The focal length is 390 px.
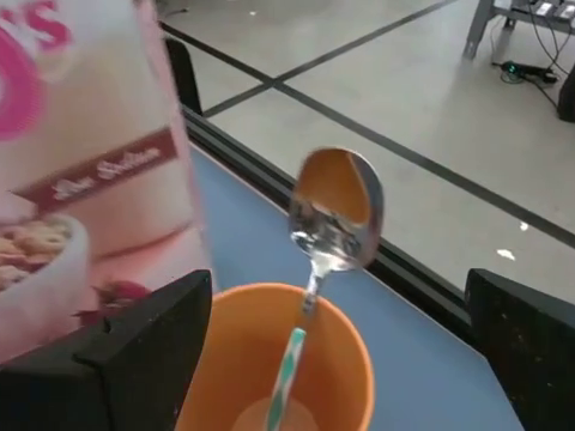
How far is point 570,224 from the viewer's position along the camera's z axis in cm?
144.7

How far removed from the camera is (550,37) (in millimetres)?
2405

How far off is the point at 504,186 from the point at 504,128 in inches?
17.11

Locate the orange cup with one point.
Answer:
(276, 356)

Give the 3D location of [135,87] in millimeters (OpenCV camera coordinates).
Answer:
(-59, -49, 152)

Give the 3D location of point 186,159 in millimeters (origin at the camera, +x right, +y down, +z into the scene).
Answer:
(-49, -27, 191)

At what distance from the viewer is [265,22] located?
270.5 centimetres

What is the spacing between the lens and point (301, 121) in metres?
1.91

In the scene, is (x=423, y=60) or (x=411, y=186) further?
(x=423, y=60)

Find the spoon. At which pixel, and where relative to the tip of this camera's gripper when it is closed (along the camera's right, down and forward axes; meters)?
[332, 222], offset (0.002, -0.017, 0.030)

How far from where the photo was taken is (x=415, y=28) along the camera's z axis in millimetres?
2661

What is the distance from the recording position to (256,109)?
1.98m

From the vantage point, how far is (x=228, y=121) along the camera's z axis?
75.05 inches

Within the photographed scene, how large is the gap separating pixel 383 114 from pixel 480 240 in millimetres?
849

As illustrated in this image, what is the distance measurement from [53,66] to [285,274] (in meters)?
0.19

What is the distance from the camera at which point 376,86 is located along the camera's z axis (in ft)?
7.01

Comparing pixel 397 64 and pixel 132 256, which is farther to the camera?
pixel 397 64

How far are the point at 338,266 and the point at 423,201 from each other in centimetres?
149.8
